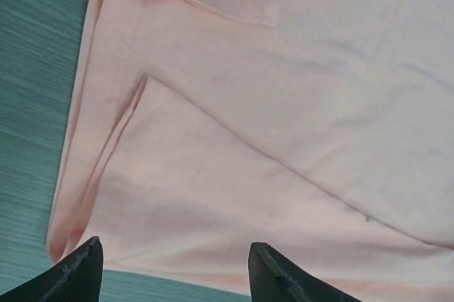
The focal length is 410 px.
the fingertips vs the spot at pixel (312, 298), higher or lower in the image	higher
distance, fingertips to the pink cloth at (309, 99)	0.211 metres
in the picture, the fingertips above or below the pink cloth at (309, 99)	below
